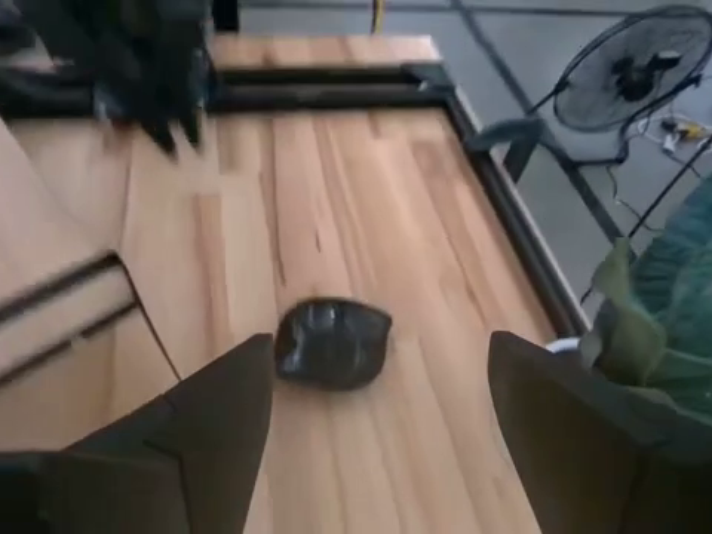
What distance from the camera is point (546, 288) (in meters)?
0.47

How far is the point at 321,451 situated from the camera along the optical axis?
35.9cm

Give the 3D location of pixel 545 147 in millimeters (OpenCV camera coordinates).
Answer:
(796, -504, 2055)

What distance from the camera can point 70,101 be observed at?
0.53 metres

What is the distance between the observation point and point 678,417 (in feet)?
0.23

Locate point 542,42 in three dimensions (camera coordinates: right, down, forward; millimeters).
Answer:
(1011, -1224, 2646)

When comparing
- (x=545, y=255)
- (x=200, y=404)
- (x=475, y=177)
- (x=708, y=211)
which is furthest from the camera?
(x=475, y=177)

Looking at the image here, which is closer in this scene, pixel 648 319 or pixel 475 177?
pixel 648 319

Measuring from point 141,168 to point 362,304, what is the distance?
0.29 metres

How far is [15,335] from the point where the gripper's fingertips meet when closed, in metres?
0.21

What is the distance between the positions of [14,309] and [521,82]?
2.53m

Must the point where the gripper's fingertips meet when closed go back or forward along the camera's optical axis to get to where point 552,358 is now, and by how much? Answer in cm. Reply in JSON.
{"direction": "back", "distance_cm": 1.8}

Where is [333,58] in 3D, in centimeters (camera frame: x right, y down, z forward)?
(-3.3, -29.3, 67.7)

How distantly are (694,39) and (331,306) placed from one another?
6.589 feet

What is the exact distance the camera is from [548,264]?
48.3cm

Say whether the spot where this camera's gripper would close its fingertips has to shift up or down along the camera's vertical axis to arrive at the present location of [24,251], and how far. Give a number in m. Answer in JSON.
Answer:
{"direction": "up", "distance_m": 0.028}

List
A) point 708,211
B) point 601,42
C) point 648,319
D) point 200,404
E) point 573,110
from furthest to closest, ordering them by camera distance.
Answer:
point 573,110 > point 601,42 > point 708,211 > point 648,319 > point 200,404

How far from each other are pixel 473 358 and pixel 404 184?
0.22m

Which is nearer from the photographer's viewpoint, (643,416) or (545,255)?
(643,416)

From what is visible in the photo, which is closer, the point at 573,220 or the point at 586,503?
the point at 586,503

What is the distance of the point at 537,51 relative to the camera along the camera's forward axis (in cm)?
258.0

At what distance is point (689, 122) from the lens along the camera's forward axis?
89.58 inches

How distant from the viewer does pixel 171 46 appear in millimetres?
260

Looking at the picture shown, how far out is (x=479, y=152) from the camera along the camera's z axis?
572mm

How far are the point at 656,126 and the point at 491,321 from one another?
2.29 m

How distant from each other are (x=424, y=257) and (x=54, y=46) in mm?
348

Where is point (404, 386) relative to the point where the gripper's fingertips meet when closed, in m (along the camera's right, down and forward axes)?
(0.033, 0.080, 0.290)
